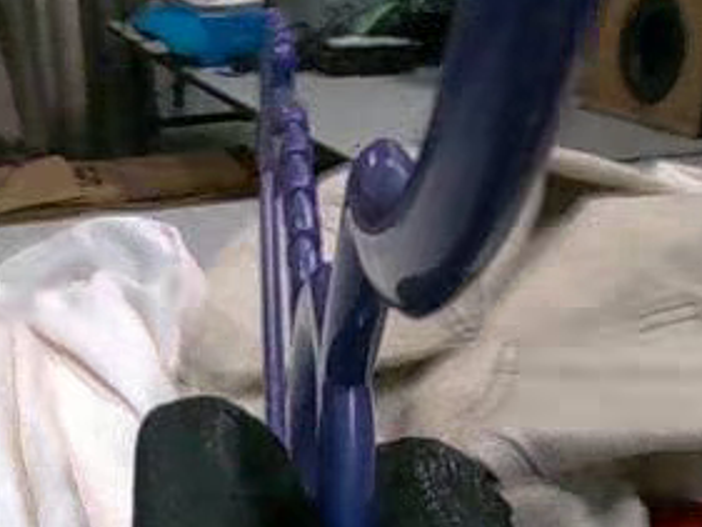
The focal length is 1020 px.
As far as I can tell, pixel (x=93, y=490) is 26cm from the camera.
Seen from the camera, pixel (x=580, y=468) lies at a depth of 31cm.
The camera sees pixel (x=445, y=186) at a depth of 6cm.
Seen from the camera, pixel (x=18, y=445) lies at a depth of 27cm.
The camera is separated from pixel (x=328, y=485) by 8cm.
In camera coordinates, pixel (x=413, y=358) has a depth of 39cm.
Pixel (x=663, y=198) has a depth from the camera of 47cm.
